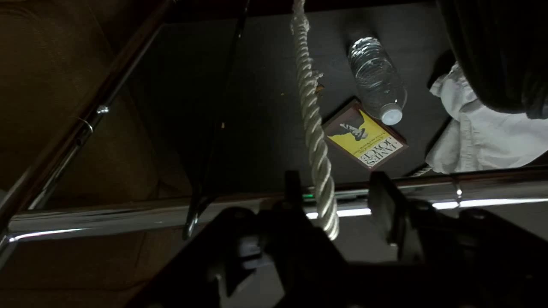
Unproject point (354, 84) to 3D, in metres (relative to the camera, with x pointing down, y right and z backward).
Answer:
(-0.137, 0.152, -0.610)

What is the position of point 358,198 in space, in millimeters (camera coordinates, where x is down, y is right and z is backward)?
(27, 51, -196)

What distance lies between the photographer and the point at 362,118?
2.118 feet

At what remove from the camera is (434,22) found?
527 millimetres

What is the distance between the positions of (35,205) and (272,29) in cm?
42.9

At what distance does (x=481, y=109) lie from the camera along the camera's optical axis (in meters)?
0.558

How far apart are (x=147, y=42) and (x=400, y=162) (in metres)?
0.597

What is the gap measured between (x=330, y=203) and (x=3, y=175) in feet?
3.051

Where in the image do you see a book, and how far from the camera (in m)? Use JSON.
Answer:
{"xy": [364, 137], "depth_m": 0.678}

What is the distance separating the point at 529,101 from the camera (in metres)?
0.369

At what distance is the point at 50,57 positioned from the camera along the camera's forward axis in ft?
1.841

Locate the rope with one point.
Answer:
(316, 141)

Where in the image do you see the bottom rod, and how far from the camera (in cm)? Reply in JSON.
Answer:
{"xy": [492, 194], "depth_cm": 18.8}

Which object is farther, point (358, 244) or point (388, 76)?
point (358, 244)

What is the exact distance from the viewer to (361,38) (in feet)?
1.788

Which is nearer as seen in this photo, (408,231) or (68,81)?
(408,231)

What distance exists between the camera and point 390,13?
51.9 cm

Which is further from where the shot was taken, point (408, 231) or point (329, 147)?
point (329, 147)

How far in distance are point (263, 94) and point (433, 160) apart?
1.372 feet

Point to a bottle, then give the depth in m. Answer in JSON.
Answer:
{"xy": [379, 81], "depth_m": 0.451}

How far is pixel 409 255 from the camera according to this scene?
0.110 m
